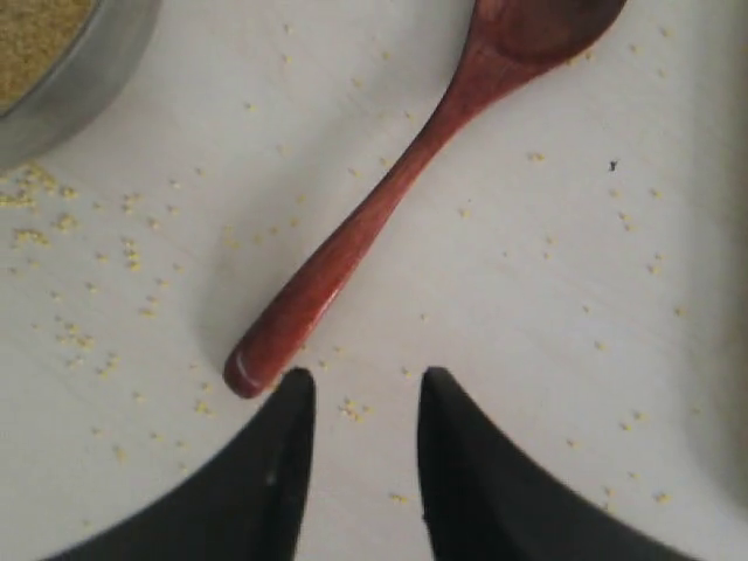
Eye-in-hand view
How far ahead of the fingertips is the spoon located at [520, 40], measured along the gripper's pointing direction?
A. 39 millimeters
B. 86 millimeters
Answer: B
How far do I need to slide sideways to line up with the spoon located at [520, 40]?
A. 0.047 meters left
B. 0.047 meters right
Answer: B
